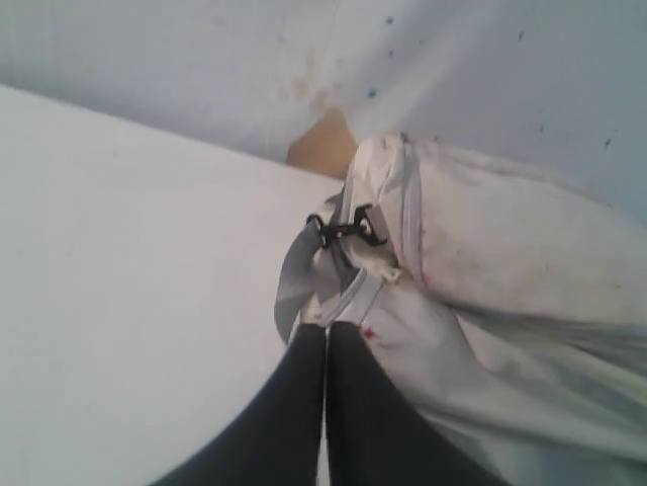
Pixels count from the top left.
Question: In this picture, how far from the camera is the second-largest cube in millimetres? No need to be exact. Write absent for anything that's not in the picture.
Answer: absent

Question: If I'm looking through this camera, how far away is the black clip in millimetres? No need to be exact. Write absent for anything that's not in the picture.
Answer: 560 millimeters

